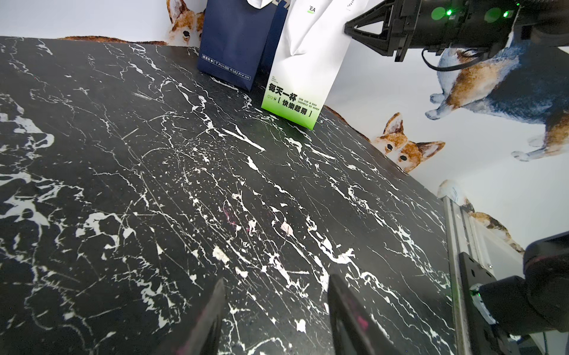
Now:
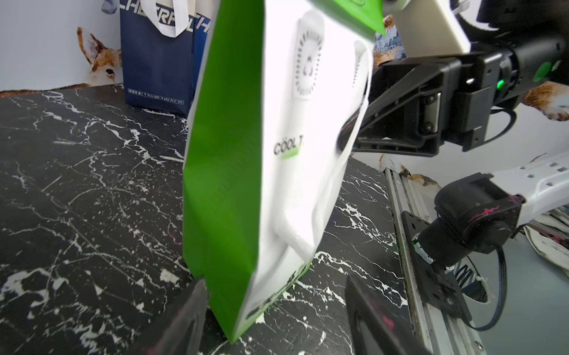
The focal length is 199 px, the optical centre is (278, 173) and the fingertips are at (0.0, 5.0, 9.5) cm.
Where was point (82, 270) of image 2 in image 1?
[148, 226]
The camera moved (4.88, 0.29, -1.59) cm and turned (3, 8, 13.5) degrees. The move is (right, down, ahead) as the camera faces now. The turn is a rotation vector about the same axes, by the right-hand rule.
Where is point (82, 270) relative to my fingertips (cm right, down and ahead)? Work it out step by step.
Match in image 1: (148, 226)
Lens distortion: small
Without the rotation = (148, 226) rotated by (-3, -8, -13.5) degrees = (121, 280)
Shift in x = 121 − 82 = 39 px
Pixels from centre = 121 − 278 = -157 px
Depth = (focal length × move right − pixels from centre × move ahead) / shift = (199 × 4.88 − (-157) × (-1.59)) / 39 = (971.12 − 249.63) / 39 = 721.49 / 39 = 18.5 cm
Right of the camera ≈ -18.3 cm
Down from the camera ≈ 8.6 cm
From the fingertips = (right, down, depth) − fingertips = (-18.3, 8.6, 18.5) − (0.0, 5.0, 9.5) = (-18.3, 3.6, 9.0) cm
Between the fingers? no
